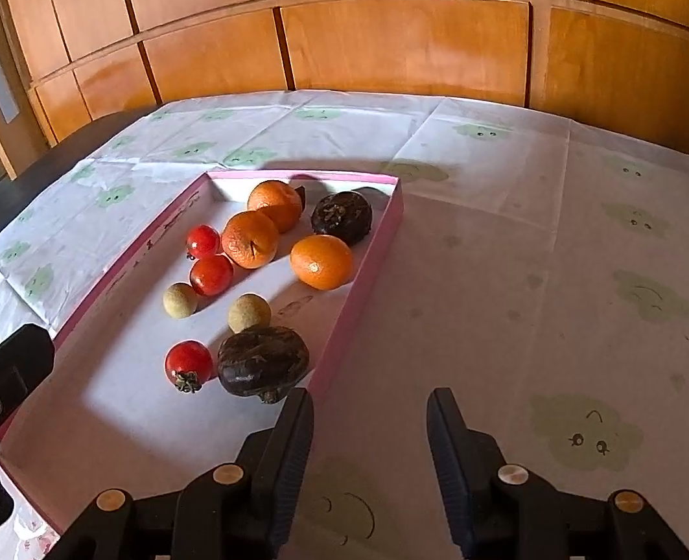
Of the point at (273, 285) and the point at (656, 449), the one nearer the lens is the point at (656, 449).
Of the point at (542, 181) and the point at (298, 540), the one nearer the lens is the point at (298, 540).
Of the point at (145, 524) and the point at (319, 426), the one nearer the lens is the point at (145, 524).
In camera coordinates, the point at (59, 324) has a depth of 273 mm.
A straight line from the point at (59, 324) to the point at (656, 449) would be 427 mm long.
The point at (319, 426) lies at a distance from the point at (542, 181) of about 283 mm.
